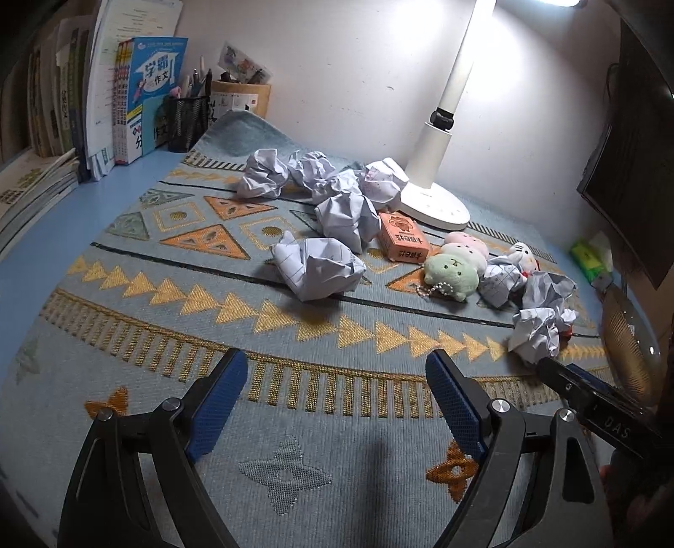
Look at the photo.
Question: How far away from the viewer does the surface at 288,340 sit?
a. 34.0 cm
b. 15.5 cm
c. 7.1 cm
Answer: b. 15.5 cm

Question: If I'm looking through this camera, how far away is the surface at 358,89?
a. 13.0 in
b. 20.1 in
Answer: a. 13.0 in

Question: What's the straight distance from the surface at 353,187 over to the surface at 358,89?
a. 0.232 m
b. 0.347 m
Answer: a. 0.232 m

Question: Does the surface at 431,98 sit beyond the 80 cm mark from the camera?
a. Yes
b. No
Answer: b. No

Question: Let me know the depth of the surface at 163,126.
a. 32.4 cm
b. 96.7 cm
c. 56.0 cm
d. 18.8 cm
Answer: a. 32.4 cm

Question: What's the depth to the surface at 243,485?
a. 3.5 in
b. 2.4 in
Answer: a. 3.5 in

